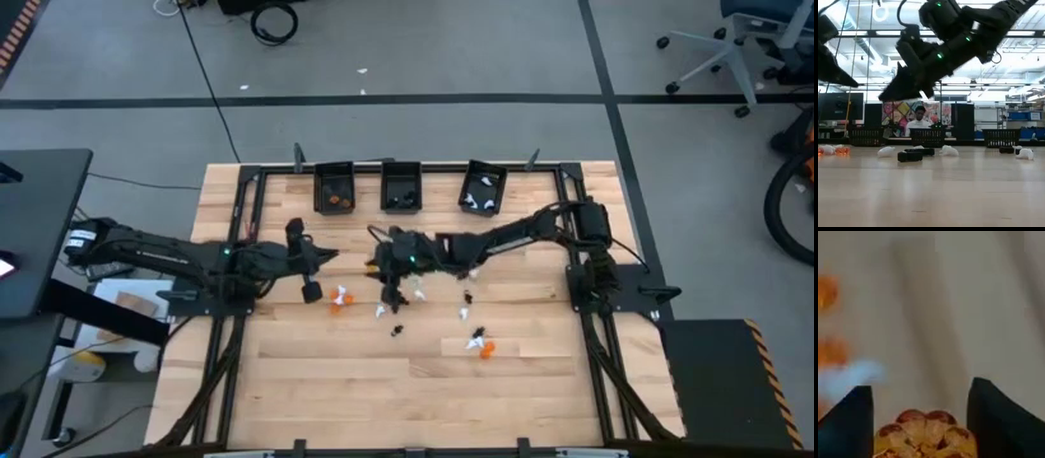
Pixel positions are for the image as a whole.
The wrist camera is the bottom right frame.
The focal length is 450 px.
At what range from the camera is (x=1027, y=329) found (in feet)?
0.848

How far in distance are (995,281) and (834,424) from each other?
0.692ft

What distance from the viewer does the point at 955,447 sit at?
0.304ft

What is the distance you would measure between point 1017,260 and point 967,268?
3.2 cm

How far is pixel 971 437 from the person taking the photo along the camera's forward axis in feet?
0.308

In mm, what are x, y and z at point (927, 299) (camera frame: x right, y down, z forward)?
(-3, -26, 267)

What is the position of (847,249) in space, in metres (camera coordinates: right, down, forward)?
(-0.055, -0.061, 0.288)

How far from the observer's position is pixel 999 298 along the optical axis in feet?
0.888

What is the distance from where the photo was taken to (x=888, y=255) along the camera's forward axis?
28.7 cm

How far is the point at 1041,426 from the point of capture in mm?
86

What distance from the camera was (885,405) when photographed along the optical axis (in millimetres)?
226

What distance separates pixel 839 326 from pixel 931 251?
0.267 ft

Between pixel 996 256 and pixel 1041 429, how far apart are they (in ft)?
0.720

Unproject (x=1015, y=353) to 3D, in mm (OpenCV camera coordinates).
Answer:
(43, 4, 249)

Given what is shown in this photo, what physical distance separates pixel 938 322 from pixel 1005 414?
170 millimetres

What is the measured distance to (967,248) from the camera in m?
0.294

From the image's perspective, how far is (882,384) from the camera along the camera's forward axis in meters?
0.232
